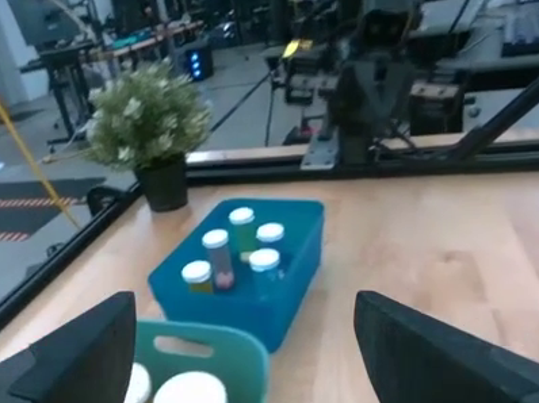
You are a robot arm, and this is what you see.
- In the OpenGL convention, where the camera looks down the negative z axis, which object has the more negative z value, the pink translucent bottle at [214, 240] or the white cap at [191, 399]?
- The pink translucent bottle.
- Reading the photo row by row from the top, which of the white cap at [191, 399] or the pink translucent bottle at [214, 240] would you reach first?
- The pink translucent bottle.
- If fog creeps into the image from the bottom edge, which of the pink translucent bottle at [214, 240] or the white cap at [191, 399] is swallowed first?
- The white cap.
